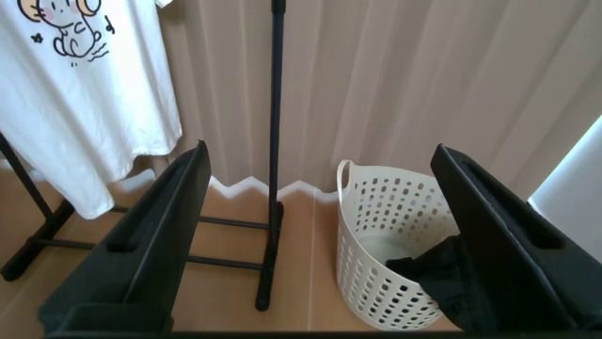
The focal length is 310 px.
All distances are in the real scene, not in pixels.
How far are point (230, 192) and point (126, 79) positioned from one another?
0.618 meters

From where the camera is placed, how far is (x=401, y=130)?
1027mm

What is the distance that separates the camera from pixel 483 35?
808mm

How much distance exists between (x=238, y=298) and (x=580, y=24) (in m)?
1.197

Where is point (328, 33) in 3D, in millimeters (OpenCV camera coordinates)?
(81, -390, 856)

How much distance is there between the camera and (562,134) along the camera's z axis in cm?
100.9

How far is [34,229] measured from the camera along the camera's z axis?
101.4 cm

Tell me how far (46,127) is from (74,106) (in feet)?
0.234

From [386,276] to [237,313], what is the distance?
0.461 metres

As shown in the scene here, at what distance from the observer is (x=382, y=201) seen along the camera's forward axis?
38.40 inches

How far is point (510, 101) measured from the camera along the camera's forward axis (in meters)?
0.940

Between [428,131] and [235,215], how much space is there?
75.3cm

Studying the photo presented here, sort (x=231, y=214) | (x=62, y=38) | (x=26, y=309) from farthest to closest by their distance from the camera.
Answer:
(x=231, y=214)
(x=26, y=309)
(x=62, y=38)

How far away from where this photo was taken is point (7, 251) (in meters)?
0.941

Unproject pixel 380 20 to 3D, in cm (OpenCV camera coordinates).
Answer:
(21.2, -39.9, 79.6)

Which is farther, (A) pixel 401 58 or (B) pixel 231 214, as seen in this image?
(B) pixel 231 214

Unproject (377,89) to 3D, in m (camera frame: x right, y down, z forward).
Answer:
(0.243, -0.254, 0.949)

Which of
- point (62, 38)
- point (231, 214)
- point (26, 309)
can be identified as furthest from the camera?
point (231, 214)

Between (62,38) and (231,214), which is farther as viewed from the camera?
(231,214)

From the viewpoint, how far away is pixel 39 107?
0.576m

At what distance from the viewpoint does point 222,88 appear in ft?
3.114

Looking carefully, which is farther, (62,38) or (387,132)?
(387,132)

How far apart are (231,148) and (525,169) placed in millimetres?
1096
